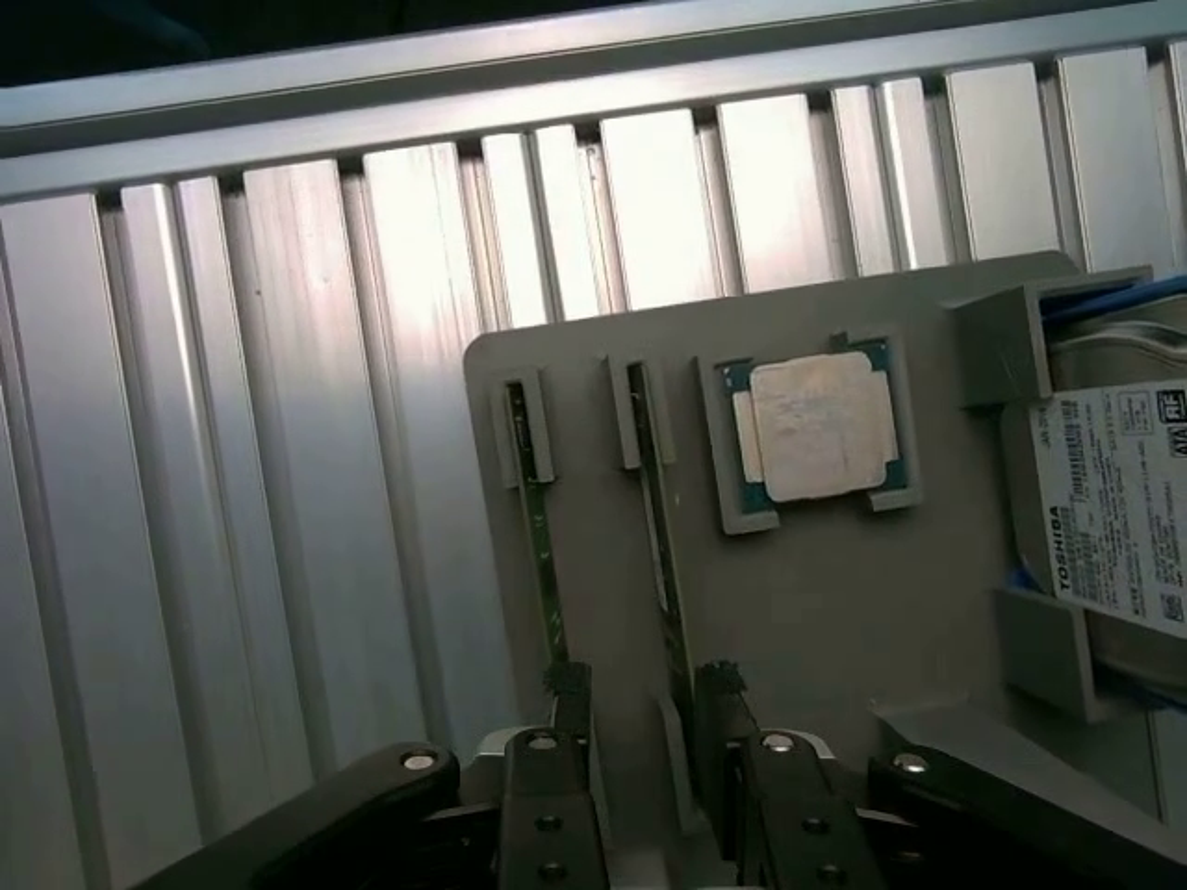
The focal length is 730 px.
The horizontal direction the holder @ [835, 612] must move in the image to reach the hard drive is right.
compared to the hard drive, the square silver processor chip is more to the left in this shot.
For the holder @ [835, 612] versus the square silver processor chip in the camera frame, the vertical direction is down.
